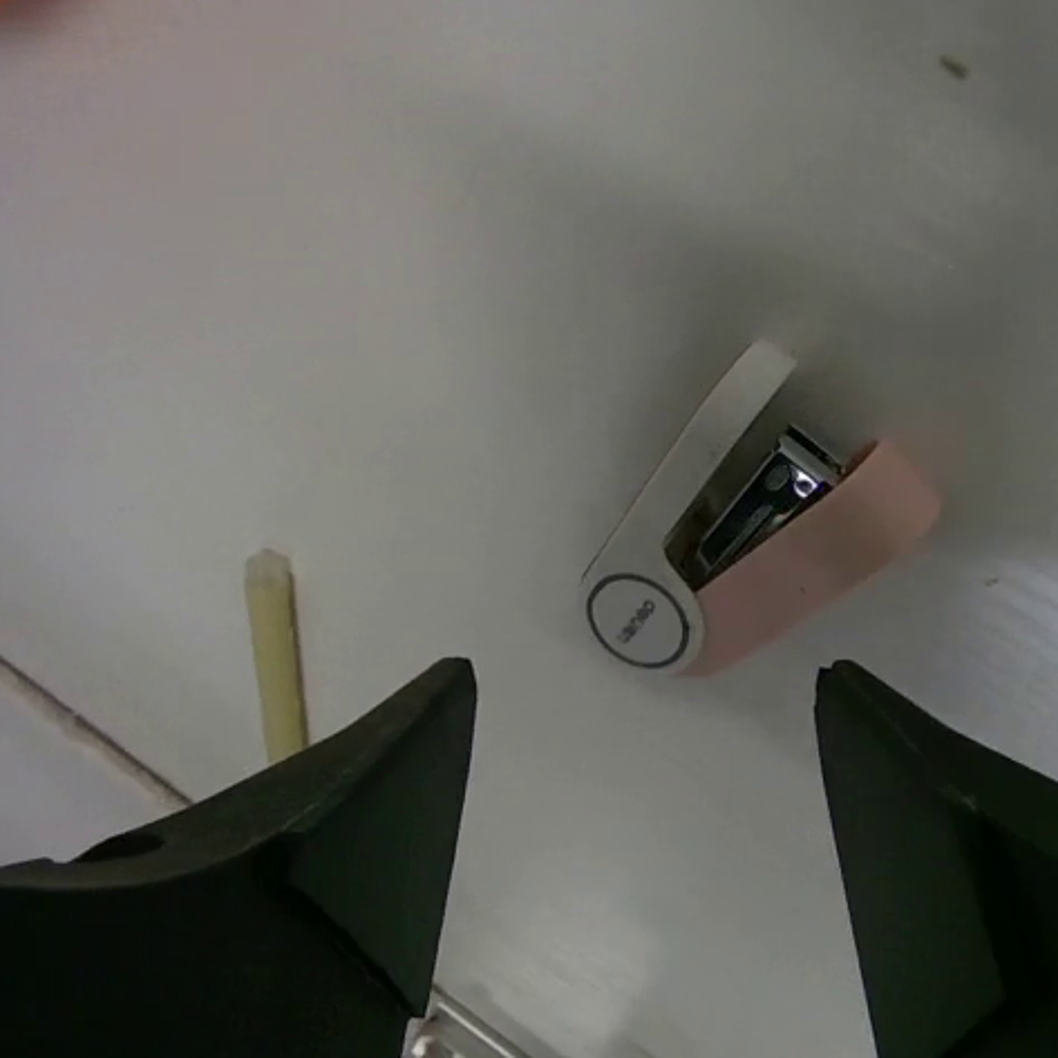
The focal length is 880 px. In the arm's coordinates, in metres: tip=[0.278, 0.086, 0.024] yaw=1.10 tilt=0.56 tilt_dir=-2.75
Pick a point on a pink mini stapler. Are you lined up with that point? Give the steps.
Pink mini stapler: at (750, 526)
Where the gripper would land: (693, 613)
Offset right in the picture ≈ 0.008 m
Offset up in the picture ≈ 0.017 m
Picture right, in the arm's axes = (cos(yaw), sin(yaw)) = (cos(1.10), sin(1.10)) = (0.454, 0.891)
Picture up, in the arm's axes = (-sin(yaw), cos(yaw)) = (-0.891, 0.454)
Move = offset right · picture right + offset up · picture up = 0.008 · (0.454, 0.891) + 0.017 · (-0.891, 0.454) = (-0.012, 0.015) m
Goal = tip + move = (0.278, 0.086) + (-0.012, 0.015) = (0.266, 0.101) m
Length of the move = √((-0.012)² + 0.015²) = 0.019 m
Lined up (within 0.02 m)? 0.019 < 0.02, so yes
